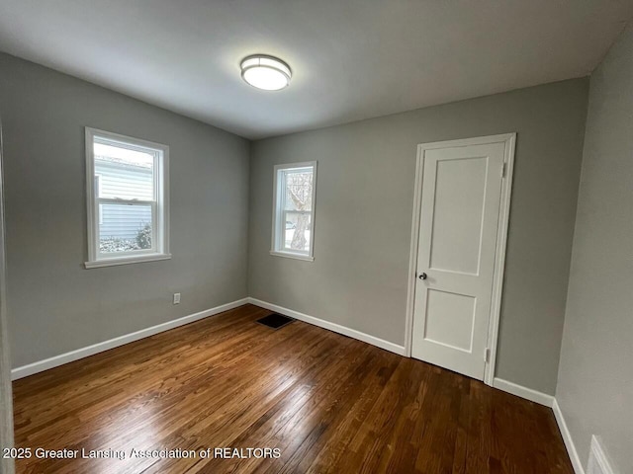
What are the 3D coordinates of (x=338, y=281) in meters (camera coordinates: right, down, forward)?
(0.26, 0.53, 3.23)

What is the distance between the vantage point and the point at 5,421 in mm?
682

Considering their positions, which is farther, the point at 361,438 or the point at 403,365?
the point at 403,365

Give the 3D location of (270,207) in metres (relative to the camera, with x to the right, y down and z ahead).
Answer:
(-0.65, -0.41, 3.83)

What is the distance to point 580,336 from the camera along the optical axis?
174cm

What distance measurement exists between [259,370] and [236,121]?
2708mm

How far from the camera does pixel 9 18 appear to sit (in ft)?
5.38

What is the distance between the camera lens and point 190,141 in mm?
3201

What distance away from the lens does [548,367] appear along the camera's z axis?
82.6 inches

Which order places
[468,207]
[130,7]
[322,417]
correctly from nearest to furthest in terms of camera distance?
[130,7], [322,417], [468,207]

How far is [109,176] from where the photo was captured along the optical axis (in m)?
2.63

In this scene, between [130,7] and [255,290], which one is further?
[255,290]

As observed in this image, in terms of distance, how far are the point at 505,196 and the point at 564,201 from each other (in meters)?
0.36

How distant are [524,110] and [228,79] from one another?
2.37 metres

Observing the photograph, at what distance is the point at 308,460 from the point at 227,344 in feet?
5.15

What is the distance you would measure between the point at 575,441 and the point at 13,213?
13.6ft

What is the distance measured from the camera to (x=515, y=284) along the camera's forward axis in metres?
2.20

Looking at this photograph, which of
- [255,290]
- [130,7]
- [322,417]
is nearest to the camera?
[130,7]

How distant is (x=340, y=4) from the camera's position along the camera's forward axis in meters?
1.45

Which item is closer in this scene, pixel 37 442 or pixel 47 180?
pixel 37 442

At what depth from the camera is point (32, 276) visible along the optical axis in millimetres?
2191

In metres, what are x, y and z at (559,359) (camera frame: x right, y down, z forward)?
(1.83, 0.93, 2.05)

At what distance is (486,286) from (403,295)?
2.43 feet
